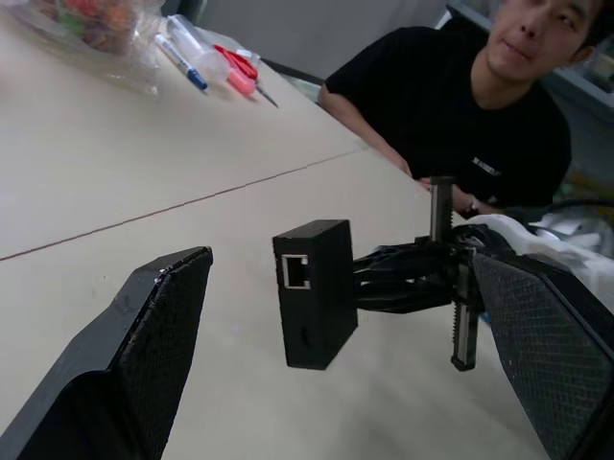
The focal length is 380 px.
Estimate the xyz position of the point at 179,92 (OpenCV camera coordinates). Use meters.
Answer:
(-0.140, -0.154, 0.416)

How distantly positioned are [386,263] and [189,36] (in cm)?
45.6

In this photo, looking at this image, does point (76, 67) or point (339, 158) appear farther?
point (339, 158)

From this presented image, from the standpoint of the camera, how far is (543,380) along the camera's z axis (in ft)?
0.23

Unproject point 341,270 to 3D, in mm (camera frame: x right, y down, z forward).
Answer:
(15, 17, 166)

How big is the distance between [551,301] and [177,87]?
437 mm

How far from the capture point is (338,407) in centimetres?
21.0

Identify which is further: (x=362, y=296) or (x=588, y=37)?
(x=588, y=37)

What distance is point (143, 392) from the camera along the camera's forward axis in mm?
64

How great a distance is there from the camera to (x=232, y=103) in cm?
48.3

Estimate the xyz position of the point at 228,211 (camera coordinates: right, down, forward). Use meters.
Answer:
(-0.061, -0.016, 0.298)

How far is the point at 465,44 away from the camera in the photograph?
32.86 inches

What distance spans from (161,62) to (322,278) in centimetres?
41.8

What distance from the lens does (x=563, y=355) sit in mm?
66

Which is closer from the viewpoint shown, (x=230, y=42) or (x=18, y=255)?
(x=18, y=255)

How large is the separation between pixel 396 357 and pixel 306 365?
131 millimetres

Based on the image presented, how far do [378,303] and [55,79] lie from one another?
1.000 ft

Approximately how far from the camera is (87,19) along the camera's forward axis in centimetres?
32.8

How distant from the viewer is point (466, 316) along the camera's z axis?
206 mm

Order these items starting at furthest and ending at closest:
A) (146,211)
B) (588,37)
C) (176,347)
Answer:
(588,37) > (146,211) > (176,347)

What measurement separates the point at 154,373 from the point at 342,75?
3.034ft

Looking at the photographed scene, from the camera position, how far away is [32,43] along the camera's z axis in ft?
1.02

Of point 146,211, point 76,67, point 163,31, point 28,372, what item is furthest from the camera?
point 163,31
